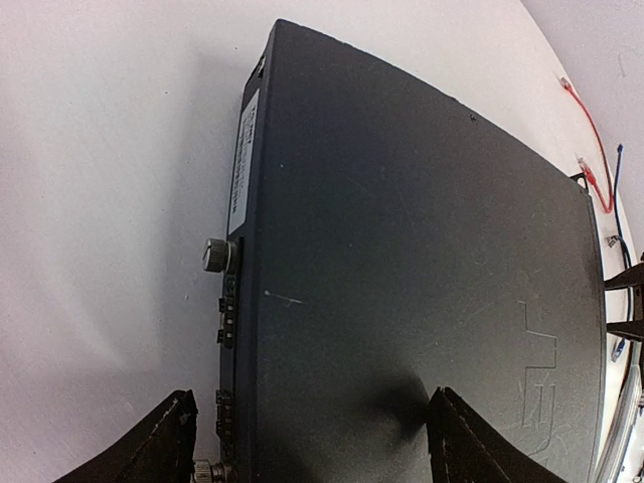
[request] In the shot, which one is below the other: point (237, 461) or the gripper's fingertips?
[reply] Point (237, 461).
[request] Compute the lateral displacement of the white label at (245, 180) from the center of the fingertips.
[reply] 2 cm to the left.
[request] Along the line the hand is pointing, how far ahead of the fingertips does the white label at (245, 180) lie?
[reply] Approx. 3 cm.
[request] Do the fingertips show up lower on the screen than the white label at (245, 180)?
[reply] Yes.
